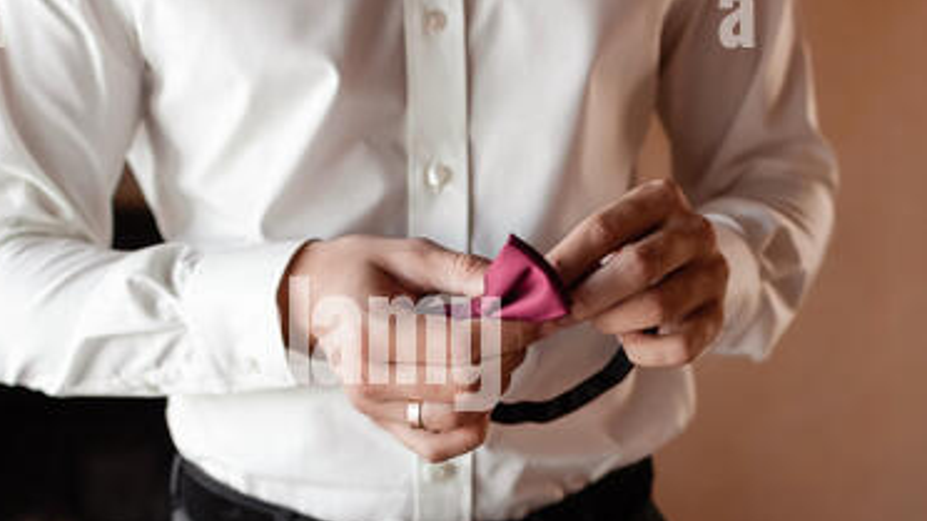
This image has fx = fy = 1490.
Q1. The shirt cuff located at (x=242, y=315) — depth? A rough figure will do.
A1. 88 cm.

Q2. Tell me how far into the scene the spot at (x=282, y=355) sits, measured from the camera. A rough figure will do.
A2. 89 cm.

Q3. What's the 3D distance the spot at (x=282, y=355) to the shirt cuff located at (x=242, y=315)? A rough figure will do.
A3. 3 cm.

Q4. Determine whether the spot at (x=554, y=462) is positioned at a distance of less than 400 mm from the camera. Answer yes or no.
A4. No.

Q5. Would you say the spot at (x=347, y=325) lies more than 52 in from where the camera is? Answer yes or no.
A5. No.

